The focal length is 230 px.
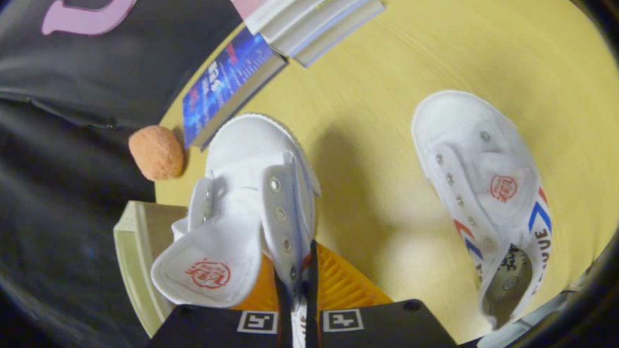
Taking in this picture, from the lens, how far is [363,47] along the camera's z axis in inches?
9.86

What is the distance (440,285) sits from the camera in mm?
185

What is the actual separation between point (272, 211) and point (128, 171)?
0.805m

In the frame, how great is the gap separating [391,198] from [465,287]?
0.140 m

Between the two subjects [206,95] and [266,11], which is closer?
[266,11]

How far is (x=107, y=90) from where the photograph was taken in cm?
50.4

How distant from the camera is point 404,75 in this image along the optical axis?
0.223 m

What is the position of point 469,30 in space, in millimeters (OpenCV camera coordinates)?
(190, -184, 170)

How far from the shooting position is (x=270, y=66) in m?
0.319

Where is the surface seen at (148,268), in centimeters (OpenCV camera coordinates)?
(-15.3, 10.9, 16.8)

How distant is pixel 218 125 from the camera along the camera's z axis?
0.399 metres

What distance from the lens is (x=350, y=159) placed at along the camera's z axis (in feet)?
0.846

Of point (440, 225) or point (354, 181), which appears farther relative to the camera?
point (354, 181)

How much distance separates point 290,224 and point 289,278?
0.109 feet

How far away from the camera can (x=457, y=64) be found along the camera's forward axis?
0.612 feet

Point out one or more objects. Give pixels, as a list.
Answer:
- shoe (253, 208)

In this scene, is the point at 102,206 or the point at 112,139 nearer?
the point at 102,206

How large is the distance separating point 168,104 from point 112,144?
27.6 cm
